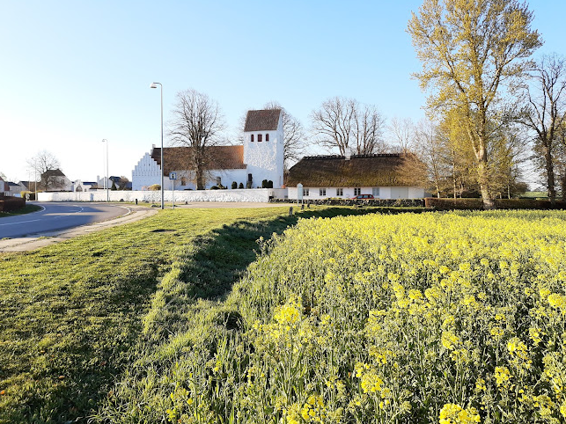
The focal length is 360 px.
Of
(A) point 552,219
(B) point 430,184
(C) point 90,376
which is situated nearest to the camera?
(C) point 90,376

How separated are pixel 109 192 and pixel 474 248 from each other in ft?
183

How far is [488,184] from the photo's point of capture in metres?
25.4

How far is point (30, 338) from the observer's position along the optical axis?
4844 mm

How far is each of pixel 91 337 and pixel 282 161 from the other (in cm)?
5426

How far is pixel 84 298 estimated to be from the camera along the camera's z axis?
249 inches

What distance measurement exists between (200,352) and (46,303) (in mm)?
3233

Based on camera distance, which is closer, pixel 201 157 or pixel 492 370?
pixel 492 370

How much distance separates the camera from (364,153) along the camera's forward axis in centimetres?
6530

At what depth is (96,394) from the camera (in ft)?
13.0

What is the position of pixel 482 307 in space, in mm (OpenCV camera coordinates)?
(1923, 919, 3462)

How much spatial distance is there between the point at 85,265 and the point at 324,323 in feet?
22.8

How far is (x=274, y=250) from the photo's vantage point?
9.19 m

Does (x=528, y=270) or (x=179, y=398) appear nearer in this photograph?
(x=179, y=398)

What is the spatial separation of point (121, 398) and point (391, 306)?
10.5ft

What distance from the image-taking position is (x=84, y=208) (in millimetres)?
30134

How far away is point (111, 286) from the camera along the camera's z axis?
707 cm

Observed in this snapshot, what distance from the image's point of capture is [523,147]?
38516mm

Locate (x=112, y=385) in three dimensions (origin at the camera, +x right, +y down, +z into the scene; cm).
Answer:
(-197, 201, 415)

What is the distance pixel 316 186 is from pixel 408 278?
43.1 meters

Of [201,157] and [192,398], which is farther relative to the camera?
[201,157]

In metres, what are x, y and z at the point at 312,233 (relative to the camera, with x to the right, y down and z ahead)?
(0.78, 0.58, 9.71)

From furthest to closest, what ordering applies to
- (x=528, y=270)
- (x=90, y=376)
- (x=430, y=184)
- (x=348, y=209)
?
(x=430, y=184) > (x=348, y=209) > (x=528, y=270) > (x=90, y=376)
